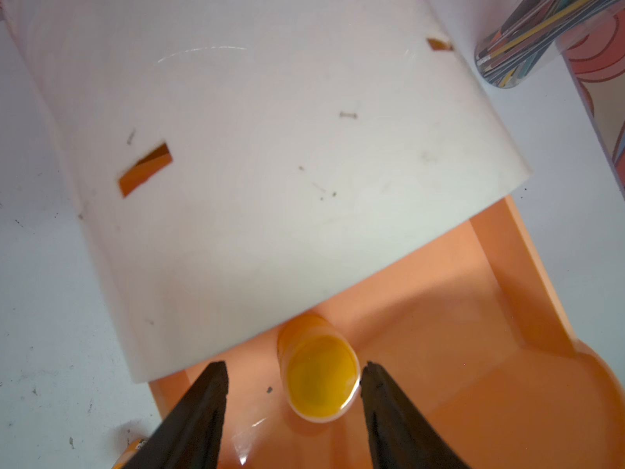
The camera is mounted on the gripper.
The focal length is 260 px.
Is pixel 391,199 out past 15 cm from the camera? Format: JSON
Answer: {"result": false}
Please estimate how far pixel 391,199 lies from pixel 213,228. Report lengths in cm. Format: JSON
Answer: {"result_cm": 5.4}
Between pixel 486,82 and pixel 166,242, which is nearer the lens? Format: JSON
Answer: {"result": "pixel 166,242"}
depth from camera for pixel 213,228
Report lengths in cm. Format: JSON
Answer: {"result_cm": 7.5}
What is the Euclidean distance between pixel 325,267 and pixel 166,242, in cm? Format: JSON
Answer: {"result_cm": 4.9}
Estimate the distance from the camera to pixel 448,110. Report lengths in cm. Format: JSON
Answer: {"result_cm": 9.1}
What depth does the camera see pixel 398,67 at, in cm? Format: JSON
Answer: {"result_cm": 8.8}
